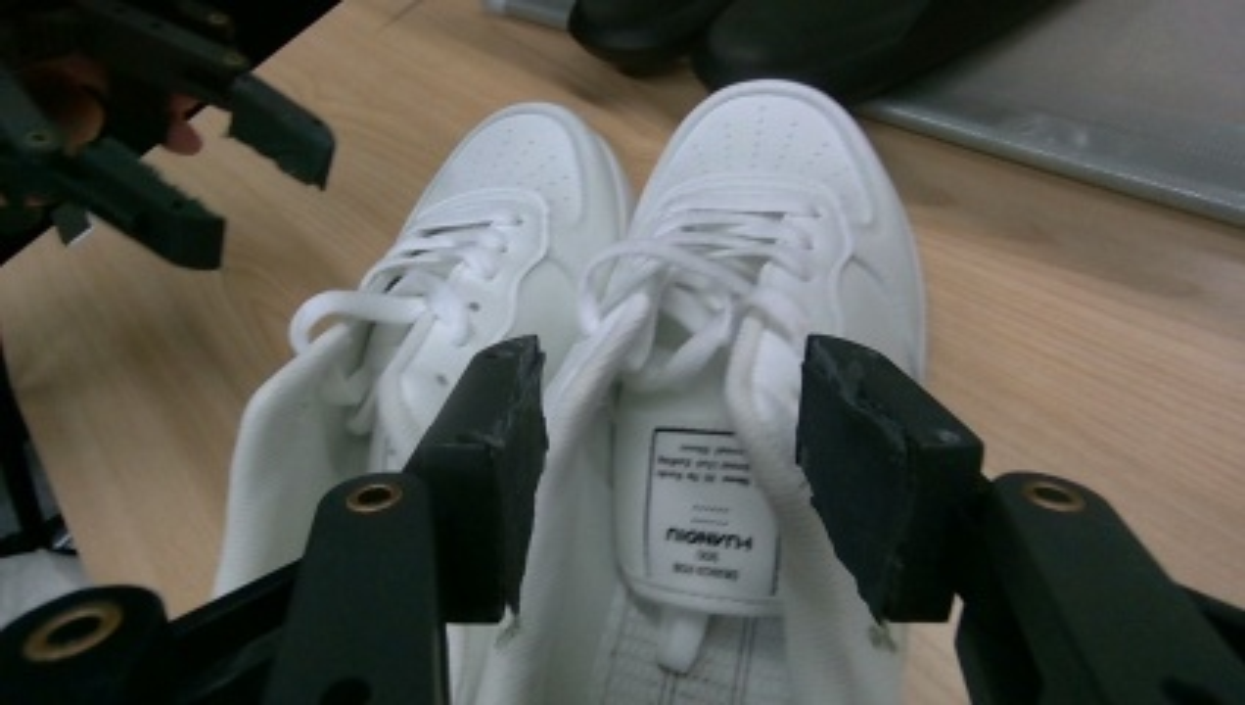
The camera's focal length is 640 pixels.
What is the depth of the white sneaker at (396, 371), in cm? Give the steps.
True size: about 18.2 cm
Edge pixels: (223, 551), (609, 152)
Size in pixels = sqrt((609 - 223)^2 + (551 - 152)^2) = 555 px
Depth = focal length * true size / size in pixels = 640 * 18.2 / 555 = 21.0 cm
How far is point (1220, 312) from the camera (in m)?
0.208
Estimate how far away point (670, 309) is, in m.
0.166
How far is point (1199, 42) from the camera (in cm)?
25.9
